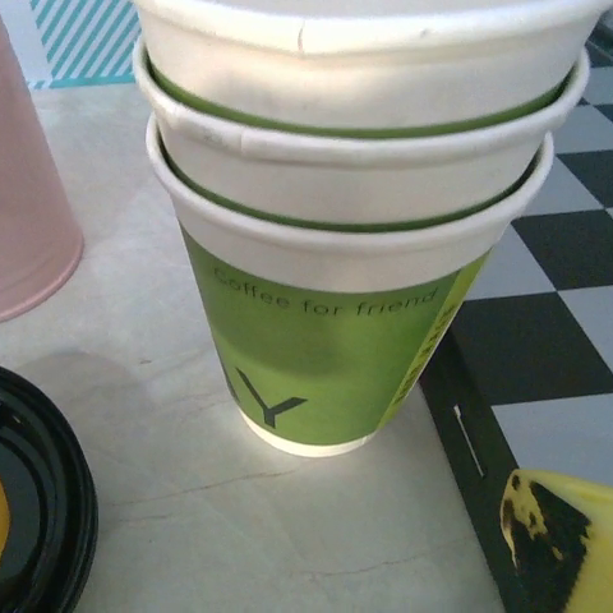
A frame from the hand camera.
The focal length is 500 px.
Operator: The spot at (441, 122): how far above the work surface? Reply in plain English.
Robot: It's 5.1 inches up.
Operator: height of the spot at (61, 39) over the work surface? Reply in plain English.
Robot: Its height is 0.8 inches.
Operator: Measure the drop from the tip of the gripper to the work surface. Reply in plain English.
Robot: The tips are 2.9 inches up.
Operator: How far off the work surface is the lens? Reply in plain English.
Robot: It's 6.6 inches up.
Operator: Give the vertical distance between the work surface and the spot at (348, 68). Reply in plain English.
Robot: Its height is 5.4 inches.
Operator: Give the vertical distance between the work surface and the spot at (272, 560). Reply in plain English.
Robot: Its height is 0.0 inches.
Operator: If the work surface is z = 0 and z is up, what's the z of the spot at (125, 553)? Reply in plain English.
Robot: Its height is 0.0 inches.
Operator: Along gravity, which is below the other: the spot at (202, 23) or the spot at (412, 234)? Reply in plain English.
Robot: It's the spot at (412, 234).
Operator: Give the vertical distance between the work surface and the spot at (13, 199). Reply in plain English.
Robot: It's 2.1 inches up.
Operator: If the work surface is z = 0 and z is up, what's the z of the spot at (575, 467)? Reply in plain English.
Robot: It's 1.6 inches up.
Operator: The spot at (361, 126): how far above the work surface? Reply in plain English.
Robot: Its height is 5.1 inches.
